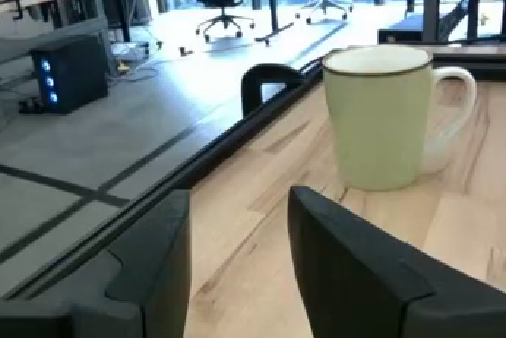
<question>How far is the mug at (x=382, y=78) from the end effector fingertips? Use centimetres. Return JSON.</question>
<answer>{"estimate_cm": 32.2}</answer>
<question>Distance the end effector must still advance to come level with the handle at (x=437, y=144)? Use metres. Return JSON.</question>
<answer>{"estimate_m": 0.350}</answer>
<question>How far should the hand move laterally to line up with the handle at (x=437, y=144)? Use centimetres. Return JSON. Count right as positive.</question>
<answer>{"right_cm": 23.7}</answer>
